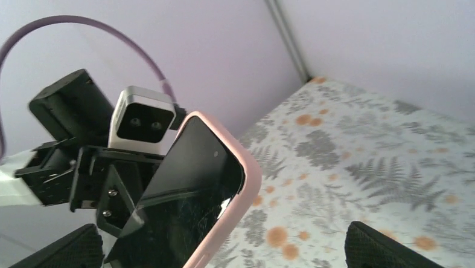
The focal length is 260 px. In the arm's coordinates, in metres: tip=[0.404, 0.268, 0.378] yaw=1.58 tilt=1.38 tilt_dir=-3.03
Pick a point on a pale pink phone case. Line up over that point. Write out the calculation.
Pale pink phone case: at (241, 202)
Spot straight below the gripper: below the picture
Offset right in the picture ≈ 0.004 m
Offset up in the picture ≈ 0.021 m
Picture right, in the arm's axes = (cos(yaw), sin(yaw)) = (cos(1.58), sin(1.58)) = (-0.009, 1.000)
Picture up, in the arm's axes = (-sin(yaw), cos(yaw)) = (-1.000, -0.009)
Move = offset right * picture right + offset up * picture up = 0.004 * (-0.009, 1.000) + 0.021 * (-1.000, -0.009) = (-0.021, 0.004) m
Target = tip + move = (0.404, 0.268) + (-0.021, 0.004) = (0.383, 0.272) m
Distance to move = sqrt((-0.021)^2 + 0.004^2) = 0.021 m
Lined up to begin with (within 0.02 m)? 0.021 >= 0.02, so no
